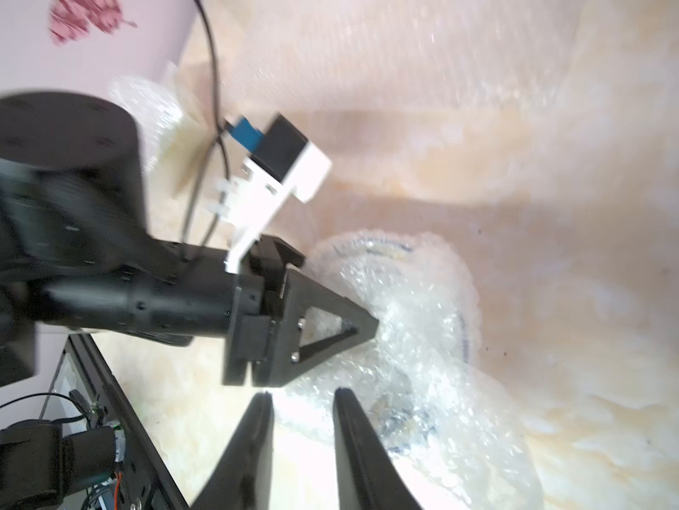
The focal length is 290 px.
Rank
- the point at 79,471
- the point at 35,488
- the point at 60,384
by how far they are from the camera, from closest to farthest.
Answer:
the point at 35,488 < the point at 79,471 < the point at 60,384

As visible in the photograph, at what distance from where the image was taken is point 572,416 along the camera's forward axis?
184 mm

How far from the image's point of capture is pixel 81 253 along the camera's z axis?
115 millimetres

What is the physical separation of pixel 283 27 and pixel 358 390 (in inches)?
17.45

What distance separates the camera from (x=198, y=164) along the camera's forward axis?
1.417 ft

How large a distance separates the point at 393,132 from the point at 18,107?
25.8cm

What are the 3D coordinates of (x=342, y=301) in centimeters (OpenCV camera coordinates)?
(0.0, 2.6, 17.8)

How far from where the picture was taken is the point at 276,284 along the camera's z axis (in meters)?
0.17

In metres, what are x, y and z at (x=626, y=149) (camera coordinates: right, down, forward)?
(0.174, -0.060, 0.198)

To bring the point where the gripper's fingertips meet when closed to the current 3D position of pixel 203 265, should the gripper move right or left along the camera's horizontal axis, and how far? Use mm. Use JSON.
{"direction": "left", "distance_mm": 73}

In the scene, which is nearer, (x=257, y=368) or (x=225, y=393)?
(x=257, y=368)

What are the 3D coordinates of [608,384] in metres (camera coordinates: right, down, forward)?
(0.147, 0.067, 0.181)

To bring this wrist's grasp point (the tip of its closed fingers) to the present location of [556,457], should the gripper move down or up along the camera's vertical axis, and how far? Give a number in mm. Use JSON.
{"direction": "down", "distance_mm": 60}

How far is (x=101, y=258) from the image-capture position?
0.397ft

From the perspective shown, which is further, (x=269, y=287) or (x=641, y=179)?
(x=641, y=179)

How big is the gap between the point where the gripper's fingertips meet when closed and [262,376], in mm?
79

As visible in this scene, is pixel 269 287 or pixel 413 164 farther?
pixel 413 164

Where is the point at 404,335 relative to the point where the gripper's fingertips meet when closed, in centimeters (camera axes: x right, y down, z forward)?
(5.1, -0.1, 9.4)

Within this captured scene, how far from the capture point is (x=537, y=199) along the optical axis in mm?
213

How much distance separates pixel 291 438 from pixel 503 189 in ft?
0.86

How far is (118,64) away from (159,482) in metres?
0.65

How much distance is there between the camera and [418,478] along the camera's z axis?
211 mm

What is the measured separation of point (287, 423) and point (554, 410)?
162mm

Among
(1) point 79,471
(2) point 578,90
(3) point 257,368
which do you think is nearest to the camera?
(3) point 257,368

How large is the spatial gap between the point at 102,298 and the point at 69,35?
22.74 inches

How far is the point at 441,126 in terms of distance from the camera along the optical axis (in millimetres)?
256

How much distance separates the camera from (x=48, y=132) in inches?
3.92
